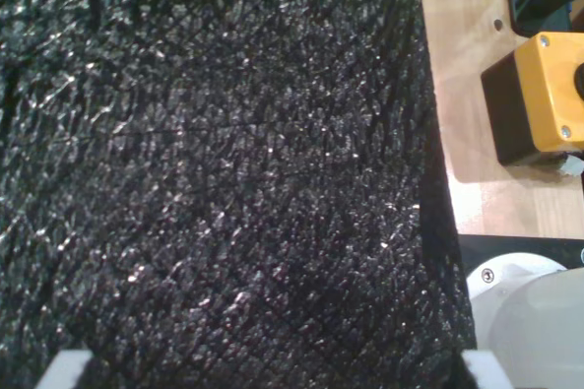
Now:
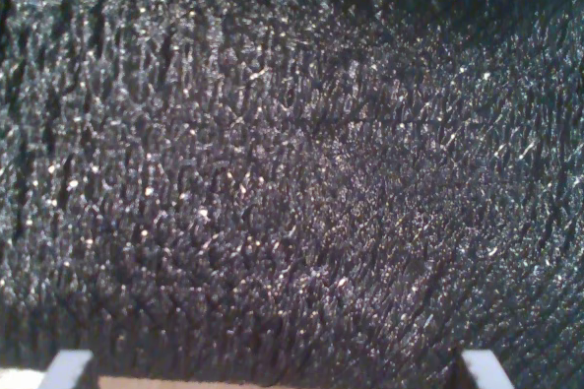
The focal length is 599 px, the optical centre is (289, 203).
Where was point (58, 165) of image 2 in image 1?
out of view
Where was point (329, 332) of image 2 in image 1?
hidden
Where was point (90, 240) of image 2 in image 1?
out of view
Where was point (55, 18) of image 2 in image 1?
out of view
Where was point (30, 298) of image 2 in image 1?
out of view
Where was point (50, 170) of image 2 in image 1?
out of view
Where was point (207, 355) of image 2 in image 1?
out of view
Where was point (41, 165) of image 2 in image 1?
out of view
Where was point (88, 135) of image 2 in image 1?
out of view
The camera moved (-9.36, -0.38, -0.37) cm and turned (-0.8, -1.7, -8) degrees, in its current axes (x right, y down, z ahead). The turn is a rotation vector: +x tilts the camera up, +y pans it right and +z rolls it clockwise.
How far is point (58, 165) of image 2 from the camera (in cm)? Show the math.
Same point in image 1: out of view, so can't triangulate
Estimated depth ≈ 20.7 cm
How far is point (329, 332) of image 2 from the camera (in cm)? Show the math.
Same point in image 1: hidden, so can't triangulate
Estimated depth ≈ 22.2 cm
